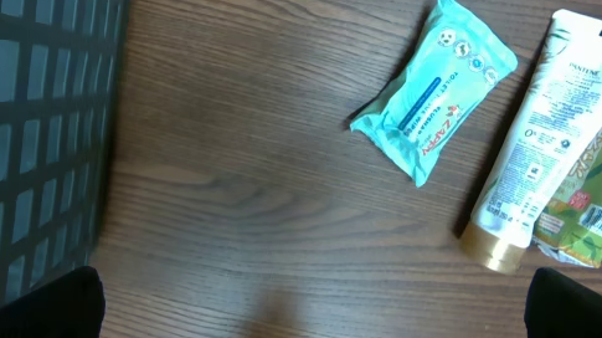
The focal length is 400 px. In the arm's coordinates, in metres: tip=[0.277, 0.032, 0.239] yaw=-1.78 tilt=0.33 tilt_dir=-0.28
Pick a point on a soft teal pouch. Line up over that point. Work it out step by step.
Soft teal pouch: pixel (433, 87)
Spot straight below the gripper: (300, 150)
Error right in the image ≈ 0.100 m
Error up in the image ≈ 0.053 m
Image right, in the arm's axes = (cos(yaw), sin(yaw)) = (cos(-1.78), sin(-1.78)) = (-0.208, -0.978)
Image up, in the arm's axes = (-sin(yaw), cos(yaw)) = (0.978, -0.208)
Move = error right × image right + error up × image up = 0.100 × (-0.208, -0.978) + 0.053 × (0.978, -0.208) = (0.031, -0.109) m
Goal = tip + move = (0.277, 0.032) + (0.031, -0.109) = (0.308, -0.077) m
Length of the move = √(0.031² + (-0.109)²) = 0.113 m
Lined up already (within 0.02 m)? 0.113 ≥ 0.02, so no
